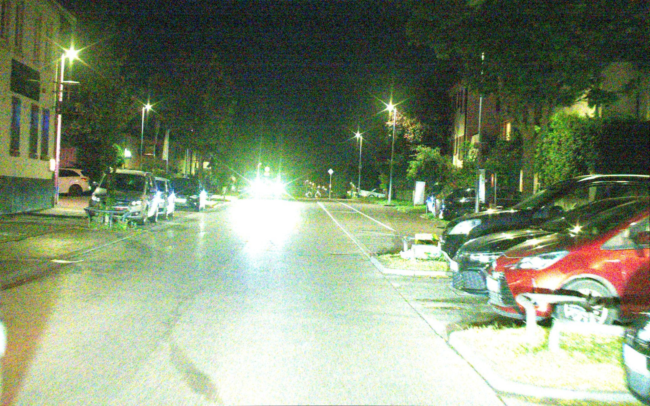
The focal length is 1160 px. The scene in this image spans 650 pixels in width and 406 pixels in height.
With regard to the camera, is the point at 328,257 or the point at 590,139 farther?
the point at 590,139

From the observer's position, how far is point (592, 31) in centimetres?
1885

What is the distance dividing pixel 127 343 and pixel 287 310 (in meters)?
3.32

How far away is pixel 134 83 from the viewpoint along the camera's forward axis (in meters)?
31.8

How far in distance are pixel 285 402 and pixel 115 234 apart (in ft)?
70.6

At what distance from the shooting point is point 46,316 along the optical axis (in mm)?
12529

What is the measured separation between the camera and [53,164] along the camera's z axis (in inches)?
1619

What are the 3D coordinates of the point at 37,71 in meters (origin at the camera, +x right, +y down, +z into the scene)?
(-9.34, -4.13, 37.92)

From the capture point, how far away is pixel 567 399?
796 centimetres

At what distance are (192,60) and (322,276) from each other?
4347 centimetres

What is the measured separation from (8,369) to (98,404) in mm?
1434

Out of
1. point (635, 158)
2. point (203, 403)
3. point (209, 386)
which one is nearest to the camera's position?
point (203, 403)

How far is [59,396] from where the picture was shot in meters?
8.17

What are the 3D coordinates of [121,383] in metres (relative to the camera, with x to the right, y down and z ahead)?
(-1.51, 1.38, 8.69)

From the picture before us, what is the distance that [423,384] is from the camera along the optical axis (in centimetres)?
882

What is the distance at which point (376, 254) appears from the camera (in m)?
24.4

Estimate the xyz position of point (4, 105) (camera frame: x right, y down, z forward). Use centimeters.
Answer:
(-941, -276, 3437)

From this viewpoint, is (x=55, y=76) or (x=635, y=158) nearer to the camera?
(x=635, y=158)

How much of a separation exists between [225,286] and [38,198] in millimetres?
23427

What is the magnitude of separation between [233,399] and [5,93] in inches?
1099

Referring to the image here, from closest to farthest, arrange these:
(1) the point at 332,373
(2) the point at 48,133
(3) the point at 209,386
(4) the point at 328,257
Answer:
(3) the point at 209,386 < (1) the point at 332,373 < (4) the point at 328,257 < (2) the point at 48,133

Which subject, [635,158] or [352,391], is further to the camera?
[635,158]

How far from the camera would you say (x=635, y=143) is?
33264mm
